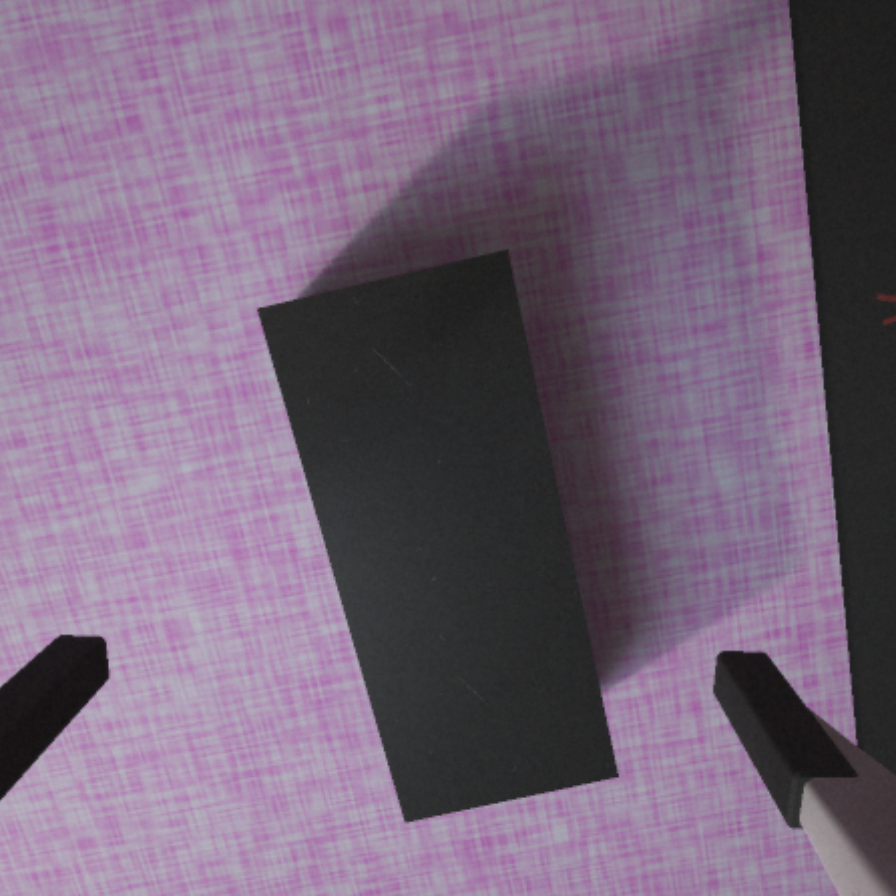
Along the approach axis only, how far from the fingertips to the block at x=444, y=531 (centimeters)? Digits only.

3.9

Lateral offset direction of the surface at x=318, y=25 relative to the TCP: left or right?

left

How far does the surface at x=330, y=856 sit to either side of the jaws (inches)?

1.3 to the left

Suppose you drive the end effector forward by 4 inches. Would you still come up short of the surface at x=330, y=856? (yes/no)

No.

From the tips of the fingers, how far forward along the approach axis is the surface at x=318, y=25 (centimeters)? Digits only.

7.2

